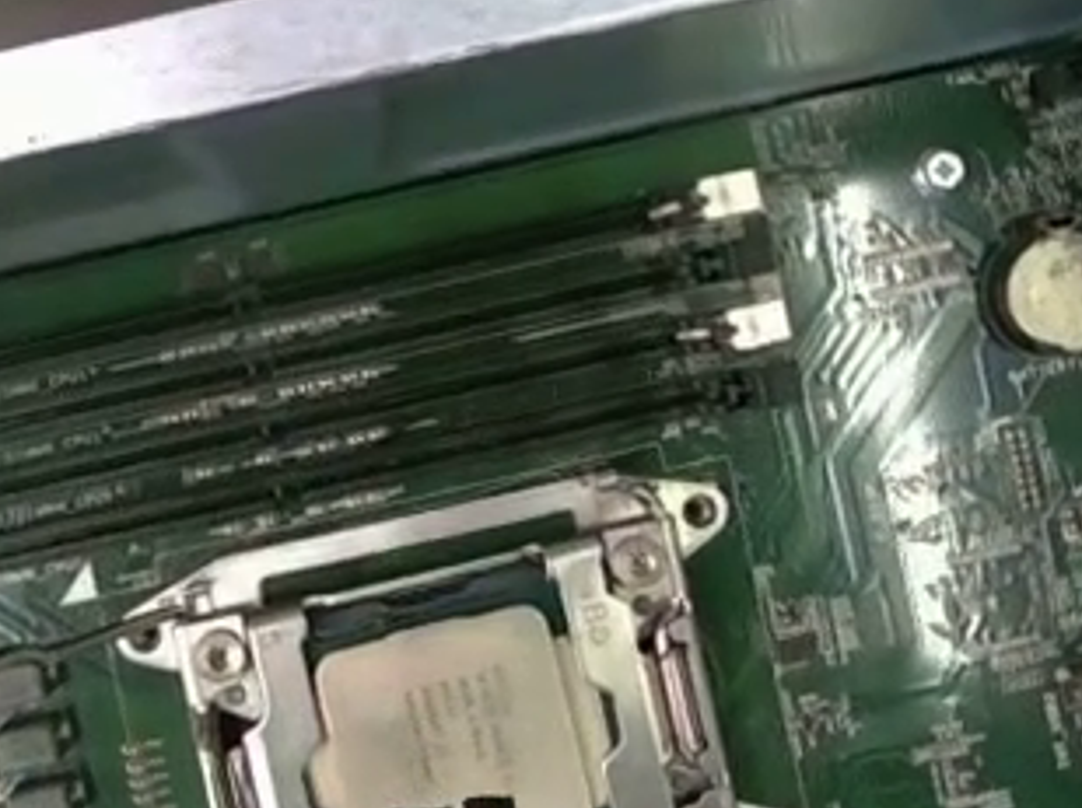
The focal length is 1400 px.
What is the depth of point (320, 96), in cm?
8.4
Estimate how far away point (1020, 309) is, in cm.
22.6
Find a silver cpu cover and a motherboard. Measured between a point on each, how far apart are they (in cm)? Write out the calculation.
Silver cpu cover: at (365, 673), depth ~ 22.2 cm
Motherboard: at (765, 491), depth ~ 23.1 cm
Offset in the image plane ~ 7.2 cm
Depth offset = 23.1 - 22.2 = 0.9 cm
Distance = sqrt(offset in the image plane**2 + depth offset**2) = sqrt(7.2**2 + 0.9**2) = 7.3 cm
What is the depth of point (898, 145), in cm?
23.2
